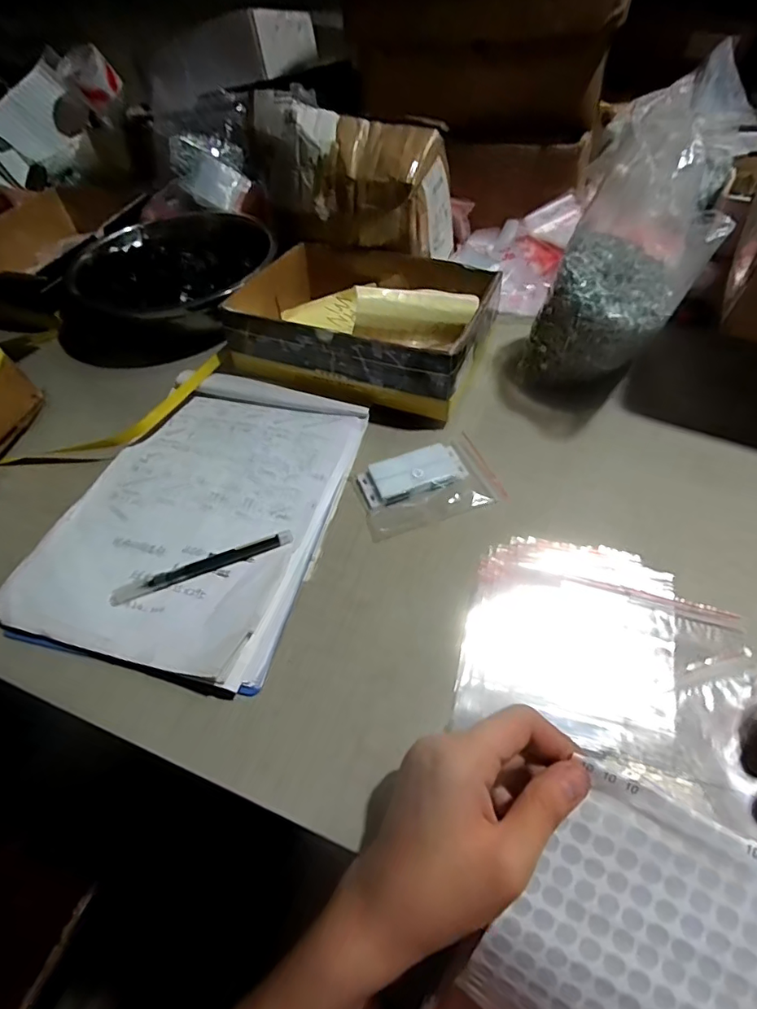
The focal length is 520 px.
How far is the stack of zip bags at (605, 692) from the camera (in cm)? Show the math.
Opposite edges: (467, 614), (745, 709)
Actual size ≈ 20.0 cm
Apparent size = √((745 - 467)² + (709 - 614)²) = 294 px
Depth = focal length · actual size / apparent size = 520 · 20.0 / 294 = 35.4 cm
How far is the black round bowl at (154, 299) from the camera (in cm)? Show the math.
Opposite edges: (62, 303), (274, 257)
Actual size ≈ 27.1 cm
Apparent size = √((274 - 62)² + (303 - 257)²) = 217 px
Depth = focal length · actual size / apparent size = 520 · 27.1 / 217 = 64.9 cm
